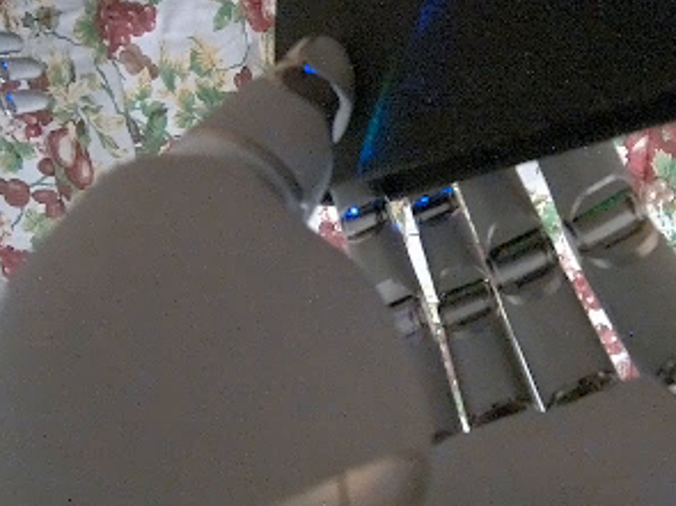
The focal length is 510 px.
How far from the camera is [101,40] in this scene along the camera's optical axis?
2.619ft

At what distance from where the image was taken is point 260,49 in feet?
2.275

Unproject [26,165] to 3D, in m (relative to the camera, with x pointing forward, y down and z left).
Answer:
(0.895, -0.119, 0.464)

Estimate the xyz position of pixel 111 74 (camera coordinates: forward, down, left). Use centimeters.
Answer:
(80.5, -22.9, 30.7)

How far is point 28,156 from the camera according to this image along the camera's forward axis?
89.0 centimetres

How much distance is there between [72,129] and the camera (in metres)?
0.852

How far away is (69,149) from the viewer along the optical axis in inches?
33.99

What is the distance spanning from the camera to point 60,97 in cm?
84.5

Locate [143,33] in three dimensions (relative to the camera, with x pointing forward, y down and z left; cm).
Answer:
(77.9, -27.5, 25.6)

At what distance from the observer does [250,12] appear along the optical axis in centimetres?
69.7

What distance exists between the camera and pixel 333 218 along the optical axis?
74.1 cm

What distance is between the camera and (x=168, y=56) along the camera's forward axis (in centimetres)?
77.6
